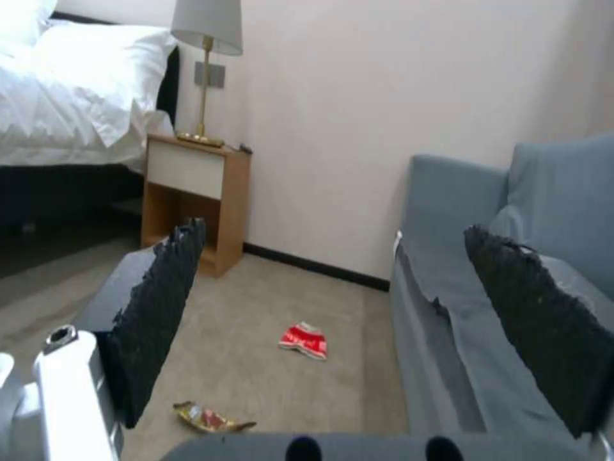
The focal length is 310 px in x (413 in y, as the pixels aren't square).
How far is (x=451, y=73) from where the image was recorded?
155.0 cm

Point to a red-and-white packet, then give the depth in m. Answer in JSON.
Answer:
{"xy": [304, 340], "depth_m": 1.129}

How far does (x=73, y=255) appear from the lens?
1360mm

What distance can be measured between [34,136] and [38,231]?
78.2cm

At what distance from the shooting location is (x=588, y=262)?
0.949 m

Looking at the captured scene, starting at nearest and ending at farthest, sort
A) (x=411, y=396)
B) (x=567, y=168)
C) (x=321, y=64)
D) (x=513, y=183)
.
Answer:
(x=411, y=396), (x=567, y=168), (x=513, y=183), (x=321, y=64)

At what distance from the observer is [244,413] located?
0.801 meters

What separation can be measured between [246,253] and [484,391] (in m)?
1.513

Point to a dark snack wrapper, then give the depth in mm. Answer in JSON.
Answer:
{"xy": [211, 418], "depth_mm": 750}

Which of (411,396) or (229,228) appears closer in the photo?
(411,396)

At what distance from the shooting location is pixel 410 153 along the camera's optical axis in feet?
5.343

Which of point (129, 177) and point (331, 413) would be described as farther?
point (129, 177)

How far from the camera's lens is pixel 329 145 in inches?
66.58

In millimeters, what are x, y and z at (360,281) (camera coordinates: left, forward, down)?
(-299, 1750, 208)

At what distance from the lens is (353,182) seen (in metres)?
1.693

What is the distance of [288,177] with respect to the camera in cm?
174.5

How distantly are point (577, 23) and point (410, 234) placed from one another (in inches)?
41.39

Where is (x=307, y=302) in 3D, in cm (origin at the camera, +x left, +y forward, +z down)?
(-0.1, 142.6, 24.2)

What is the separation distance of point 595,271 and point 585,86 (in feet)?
3.008
